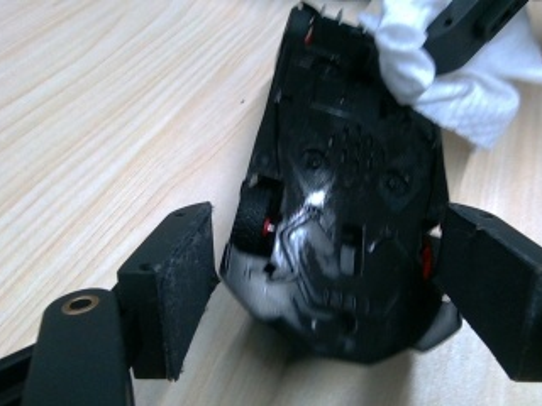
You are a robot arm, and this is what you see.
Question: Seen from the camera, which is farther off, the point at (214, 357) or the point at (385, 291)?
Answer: The point at (214, 357).

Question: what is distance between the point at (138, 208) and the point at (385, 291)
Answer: ~10.4 cm.

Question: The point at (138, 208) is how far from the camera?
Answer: ~15.0 cm.

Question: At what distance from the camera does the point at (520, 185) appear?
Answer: ~15.2 cm.

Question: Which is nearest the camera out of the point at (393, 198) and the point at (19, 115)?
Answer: The point at (393, 198).

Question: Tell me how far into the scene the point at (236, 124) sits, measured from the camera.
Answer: ~17.8 cm.

